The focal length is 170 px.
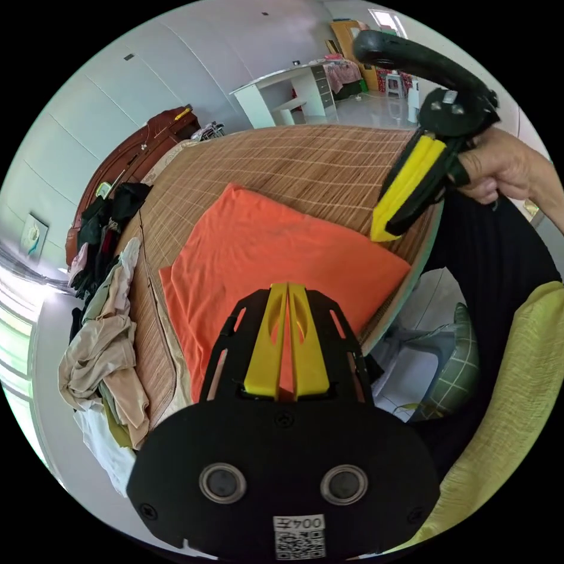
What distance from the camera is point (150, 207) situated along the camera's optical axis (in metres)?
0.963

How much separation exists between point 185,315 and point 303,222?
0.320m

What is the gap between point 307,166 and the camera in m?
0.427

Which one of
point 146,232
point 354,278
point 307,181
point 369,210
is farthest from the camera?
point 146,232

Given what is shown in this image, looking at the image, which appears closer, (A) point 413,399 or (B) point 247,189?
(B) point 247,189

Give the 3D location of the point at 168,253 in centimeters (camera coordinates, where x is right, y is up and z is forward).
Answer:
(-42.2, 11.0, 53.7)

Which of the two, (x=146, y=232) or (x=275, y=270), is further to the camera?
(x=146, y=232)

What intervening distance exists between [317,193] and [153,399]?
722mm

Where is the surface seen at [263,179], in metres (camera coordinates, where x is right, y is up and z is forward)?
(-0.057, 0.322, 0.476)

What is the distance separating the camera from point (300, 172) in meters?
0.427

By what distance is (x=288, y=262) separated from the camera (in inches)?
11.23

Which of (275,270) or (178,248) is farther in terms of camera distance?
(178,248)

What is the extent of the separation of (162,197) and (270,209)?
1.046 meters

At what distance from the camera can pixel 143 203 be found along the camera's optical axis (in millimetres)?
1179

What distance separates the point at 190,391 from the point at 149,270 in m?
0.539

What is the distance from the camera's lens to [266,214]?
37.1 centimetres

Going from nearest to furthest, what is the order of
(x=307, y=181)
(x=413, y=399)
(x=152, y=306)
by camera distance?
(x=307, y=181) < (x=152, y=306) < (x=413, y=399)

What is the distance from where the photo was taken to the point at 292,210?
346 mm

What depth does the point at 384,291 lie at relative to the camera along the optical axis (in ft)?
0.650

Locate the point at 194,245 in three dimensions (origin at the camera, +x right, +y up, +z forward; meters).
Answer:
(-0.248, 0.106, 0.438)

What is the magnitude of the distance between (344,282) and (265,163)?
0.535 meters

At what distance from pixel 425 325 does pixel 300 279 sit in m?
0.902

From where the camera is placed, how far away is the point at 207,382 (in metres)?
0.060
